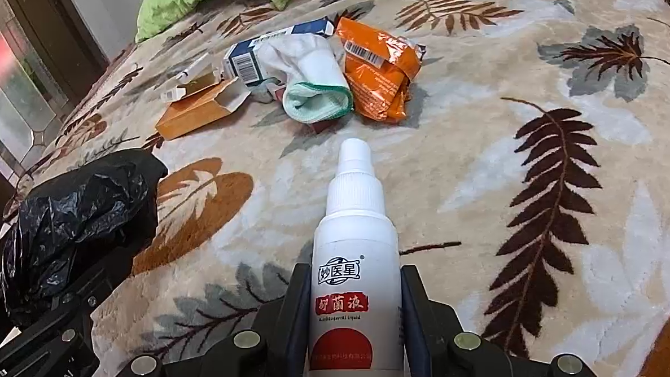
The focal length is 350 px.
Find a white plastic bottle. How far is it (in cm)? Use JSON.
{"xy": [357, 288], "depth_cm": 9.9}
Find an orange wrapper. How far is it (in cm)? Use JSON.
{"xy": [381, 64], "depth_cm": 24.4}
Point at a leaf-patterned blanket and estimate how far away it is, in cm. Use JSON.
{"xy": [595, 168], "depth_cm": 17.7}
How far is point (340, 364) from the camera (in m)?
0.089
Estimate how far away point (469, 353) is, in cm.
7.2
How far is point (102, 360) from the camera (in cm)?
17.9
